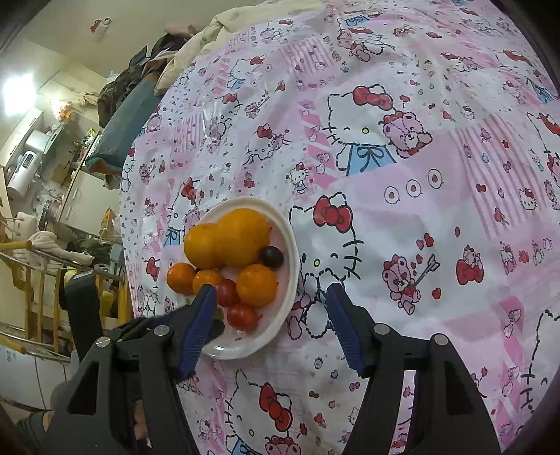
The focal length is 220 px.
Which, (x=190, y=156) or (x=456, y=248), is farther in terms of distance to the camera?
(x=190, y=156)

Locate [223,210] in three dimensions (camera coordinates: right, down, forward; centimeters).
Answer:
(-6.4, -3.0, 28.5)

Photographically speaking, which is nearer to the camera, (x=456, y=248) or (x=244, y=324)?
(x=456, y=248)

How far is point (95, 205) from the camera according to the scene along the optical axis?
1.866m

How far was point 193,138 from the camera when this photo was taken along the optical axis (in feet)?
1.389

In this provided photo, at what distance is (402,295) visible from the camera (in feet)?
0.492

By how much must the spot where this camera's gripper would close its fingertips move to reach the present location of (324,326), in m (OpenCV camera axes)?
(0.046, 0.046, 0.046)

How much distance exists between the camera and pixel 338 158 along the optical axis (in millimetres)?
213

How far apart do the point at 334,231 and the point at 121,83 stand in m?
0.977

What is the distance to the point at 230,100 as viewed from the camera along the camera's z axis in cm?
36.5

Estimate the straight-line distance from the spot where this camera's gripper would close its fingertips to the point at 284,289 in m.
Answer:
0.083

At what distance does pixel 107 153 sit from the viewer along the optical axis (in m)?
0.408

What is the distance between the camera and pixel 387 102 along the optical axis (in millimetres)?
186

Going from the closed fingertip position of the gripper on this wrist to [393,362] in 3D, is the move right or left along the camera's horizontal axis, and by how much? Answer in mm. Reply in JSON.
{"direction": "right", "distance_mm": 40}

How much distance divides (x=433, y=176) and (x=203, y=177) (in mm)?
330

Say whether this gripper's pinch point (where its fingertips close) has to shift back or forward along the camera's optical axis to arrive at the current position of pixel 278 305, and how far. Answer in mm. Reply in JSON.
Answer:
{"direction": "forward", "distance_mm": 78}

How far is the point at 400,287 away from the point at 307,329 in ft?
0.301

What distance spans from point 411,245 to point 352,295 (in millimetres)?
65

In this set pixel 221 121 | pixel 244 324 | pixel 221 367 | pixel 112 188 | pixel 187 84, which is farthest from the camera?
pixel 112 188

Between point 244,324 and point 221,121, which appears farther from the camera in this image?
point 221,121

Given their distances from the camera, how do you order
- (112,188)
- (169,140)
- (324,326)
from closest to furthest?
(324,326), (169,140), (112,188)

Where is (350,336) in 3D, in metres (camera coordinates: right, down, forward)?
(0.033, 0.043, 0.078)

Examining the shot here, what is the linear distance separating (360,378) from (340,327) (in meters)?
0.098

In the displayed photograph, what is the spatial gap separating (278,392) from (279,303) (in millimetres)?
97

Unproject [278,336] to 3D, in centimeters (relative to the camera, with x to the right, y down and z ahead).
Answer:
(0.7, 10.3, 20.0)

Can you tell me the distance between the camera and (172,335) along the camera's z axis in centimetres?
7.1

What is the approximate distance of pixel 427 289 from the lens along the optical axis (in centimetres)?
13.9
